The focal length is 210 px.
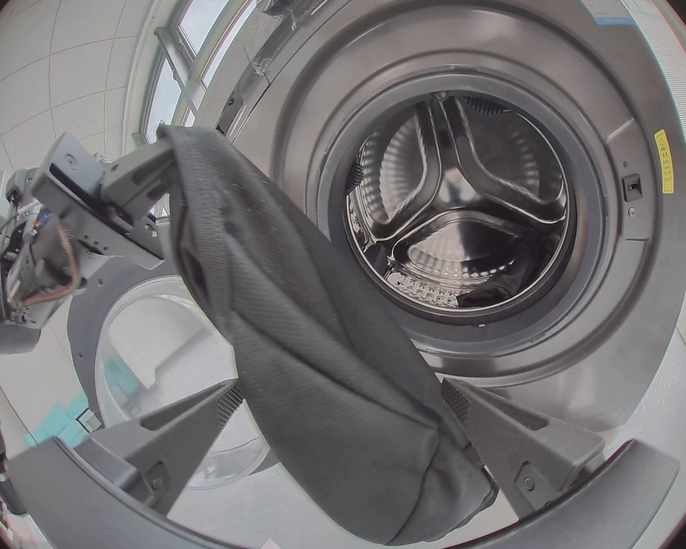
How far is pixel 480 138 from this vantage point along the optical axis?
32.5 centimetres

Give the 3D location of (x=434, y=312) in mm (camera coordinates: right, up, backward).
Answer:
(146, -60, -318)

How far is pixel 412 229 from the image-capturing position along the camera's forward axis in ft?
1.653

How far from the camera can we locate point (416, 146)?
1.304 feet

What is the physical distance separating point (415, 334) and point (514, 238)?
343 millimetres

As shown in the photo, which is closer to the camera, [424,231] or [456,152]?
[456,152]

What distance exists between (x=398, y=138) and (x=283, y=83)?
1.061 ft

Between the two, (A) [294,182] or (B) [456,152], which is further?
(B) [456,152]

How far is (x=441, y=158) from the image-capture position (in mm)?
369

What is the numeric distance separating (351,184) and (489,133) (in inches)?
12.55

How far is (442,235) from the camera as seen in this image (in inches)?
18.98

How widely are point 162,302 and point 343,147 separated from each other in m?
0.292

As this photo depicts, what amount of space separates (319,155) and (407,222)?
338 millimetres

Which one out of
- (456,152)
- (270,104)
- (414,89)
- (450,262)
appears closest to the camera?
(414,89)

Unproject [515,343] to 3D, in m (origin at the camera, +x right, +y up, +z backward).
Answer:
(0.211, -0.084, -0.205)

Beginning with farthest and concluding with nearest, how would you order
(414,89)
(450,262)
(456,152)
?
1. (450,262)
2. (456,152)
3. (414,89)

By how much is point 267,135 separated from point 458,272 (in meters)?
0.508

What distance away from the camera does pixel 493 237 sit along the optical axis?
41.7cm

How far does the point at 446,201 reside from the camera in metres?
0.416

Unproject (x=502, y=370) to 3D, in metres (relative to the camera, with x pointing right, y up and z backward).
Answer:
(0.223, -0.134, -0.236)

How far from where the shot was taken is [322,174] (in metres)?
0.223

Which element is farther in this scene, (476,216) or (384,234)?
(384,234)

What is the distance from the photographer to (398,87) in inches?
5.45
